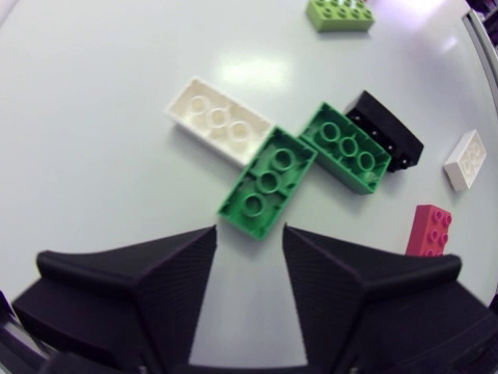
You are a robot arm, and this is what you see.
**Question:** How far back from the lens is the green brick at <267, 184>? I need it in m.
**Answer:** The camera is 0.14 m from the green brick at <267, 184>.

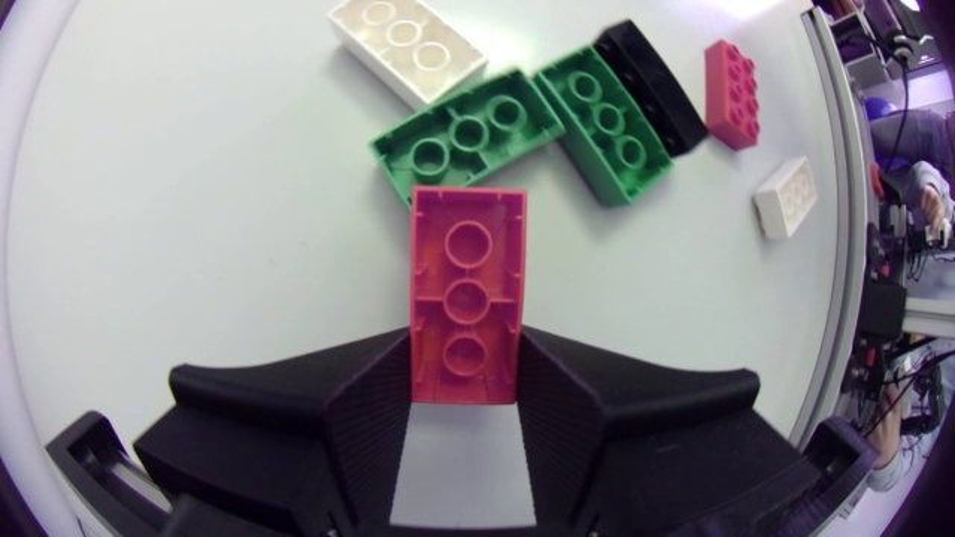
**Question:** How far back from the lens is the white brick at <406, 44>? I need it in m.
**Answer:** The camera is 0.11 m from the white brick at <406, 44>.

